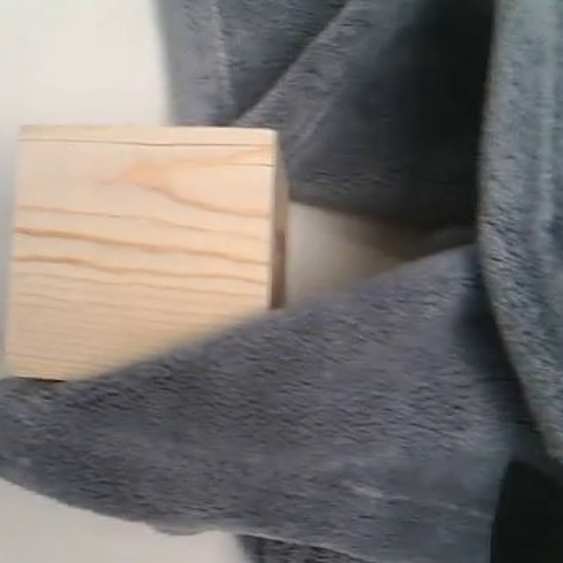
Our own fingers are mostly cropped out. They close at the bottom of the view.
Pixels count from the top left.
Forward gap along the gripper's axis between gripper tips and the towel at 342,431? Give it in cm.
9.9 cm.

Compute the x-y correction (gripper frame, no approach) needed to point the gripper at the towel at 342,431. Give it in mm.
48 mm to the right, 33 mm down.

